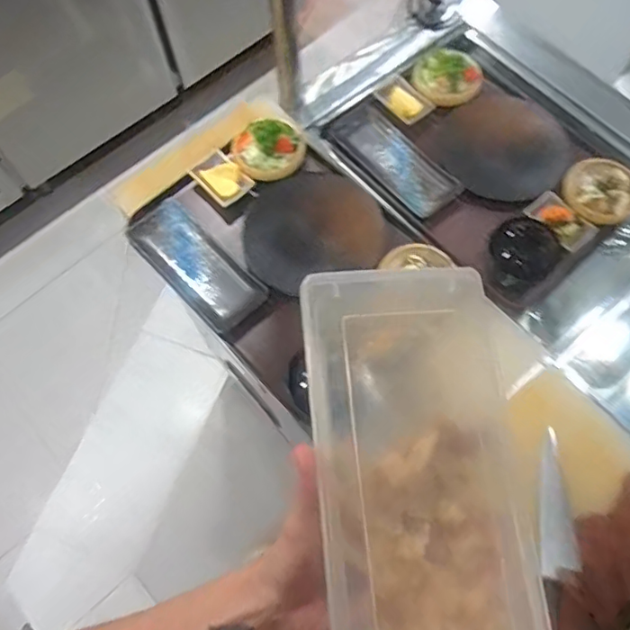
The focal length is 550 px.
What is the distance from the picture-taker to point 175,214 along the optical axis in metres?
0.77

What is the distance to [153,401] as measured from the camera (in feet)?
5.09

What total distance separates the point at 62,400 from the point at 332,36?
5.119 feet

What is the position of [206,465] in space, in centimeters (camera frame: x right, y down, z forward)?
(-29.7, 41.4, 150.3)

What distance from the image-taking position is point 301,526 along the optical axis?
12.89 inches

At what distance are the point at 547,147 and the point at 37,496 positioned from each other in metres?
1.64

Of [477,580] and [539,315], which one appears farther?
[539,315]

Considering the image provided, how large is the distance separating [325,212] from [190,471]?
3.247 feet

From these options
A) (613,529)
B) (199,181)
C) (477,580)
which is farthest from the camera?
(199,181)

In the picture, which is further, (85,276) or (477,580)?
(85,276)

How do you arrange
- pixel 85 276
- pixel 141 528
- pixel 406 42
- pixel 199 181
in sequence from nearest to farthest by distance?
pixel 199 181 → pixel 406 42 → pixel 141 528 → pixel 85 276

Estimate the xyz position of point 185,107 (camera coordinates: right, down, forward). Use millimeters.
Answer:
(-424, -680, 1797)

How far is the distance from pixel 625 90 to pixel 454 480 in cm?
195.9

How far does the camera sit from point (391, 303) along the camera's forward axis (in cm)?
35.4

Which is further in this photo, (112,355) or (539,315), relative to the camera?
(112,355)

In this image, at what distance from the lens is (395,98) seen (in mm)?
885

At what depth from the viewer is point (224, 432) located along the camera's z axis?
1497 mm

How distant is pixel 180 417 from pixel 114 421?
0.18 meters

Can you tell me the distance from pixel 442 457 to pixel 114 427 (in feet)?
4.40

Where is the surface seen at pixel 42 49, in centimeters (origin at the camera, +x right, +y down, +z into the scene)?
(-71.0, -69.4, 143.0)

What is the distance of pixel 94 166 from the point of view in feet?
5.57

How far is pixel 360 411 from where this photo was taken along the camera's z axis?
0.38m

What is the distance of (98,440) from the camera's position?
4.894 feet
